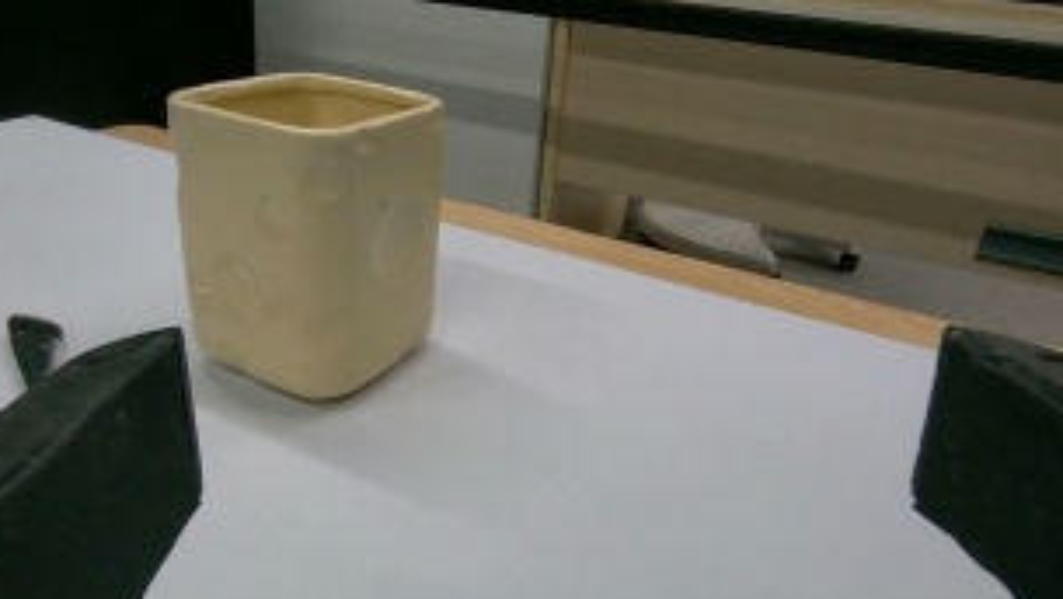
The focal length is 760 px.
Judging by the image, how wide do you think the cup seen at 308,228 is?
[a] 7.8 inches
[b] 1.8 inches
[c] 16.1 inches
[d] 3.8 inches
[d] 3.8 inches
